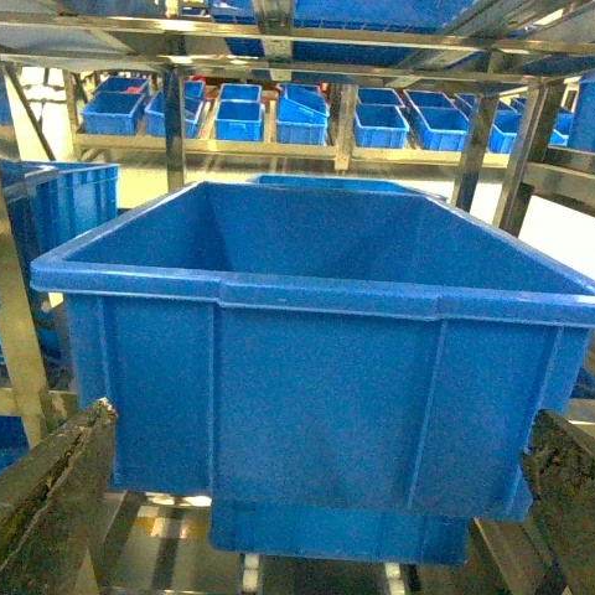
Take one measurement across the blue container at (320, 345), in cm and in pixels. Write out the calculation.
Real size ≈ 30.7 cm
Opposite edges: (70, 328), (580, 363)
Apparent size = √((580 - 70)² + (363 - 328)²) = 511 px
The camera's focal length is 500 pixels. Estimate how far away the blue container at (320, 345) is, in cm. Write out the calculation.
Depth = focal length × real size / apparent size = 500 × 30.7 / 511 = 30.0 cm
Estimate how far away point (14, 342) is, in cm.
46.2
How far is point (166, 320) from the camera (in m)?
0.295
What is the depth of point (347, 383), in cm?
30.4
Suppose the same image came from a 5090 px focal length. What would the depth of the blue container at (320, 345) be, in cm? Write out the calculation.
Depth = focal length × real size / apparent size = 5090 × 30.7 / 511 = 305.8 cm
